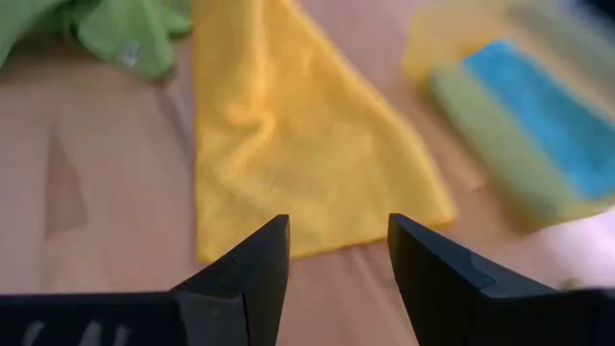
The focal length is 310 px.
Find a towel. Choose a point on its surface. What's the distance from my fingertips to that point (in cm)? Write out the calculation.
Where the fingertips would meet: pixel (342, 227), depth ≈ 10.9 cm
Towel: pixel (288, 164), depth ≈ 28.7 cm
Ahead = object depth − fingertip depth = 28.7 − 10.9 = 17.8 cm
Right of the fingertips ≈ -3.2 cm
Down from the fingertips ≈ -2.7 cm
Straight-line distance = √(ahead² + right² + down²) = √(17.8² + (-3.2)² + (-2.7)²) = 18.3 cm
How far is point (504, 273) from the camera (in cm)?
6.4
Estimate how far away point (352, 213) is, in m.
0.271
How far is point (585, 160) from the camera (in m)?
0.308
